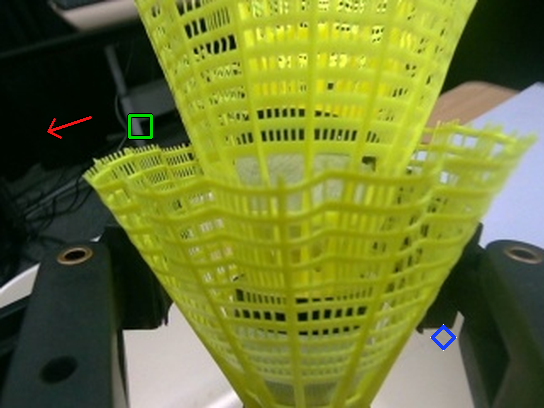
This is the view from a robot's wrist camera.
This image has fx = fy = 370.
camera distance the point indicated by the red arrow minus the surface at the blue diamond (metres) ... 1.13
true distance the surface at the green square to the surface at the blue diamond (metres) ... 1.48
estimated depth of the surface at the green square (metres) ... 1.53
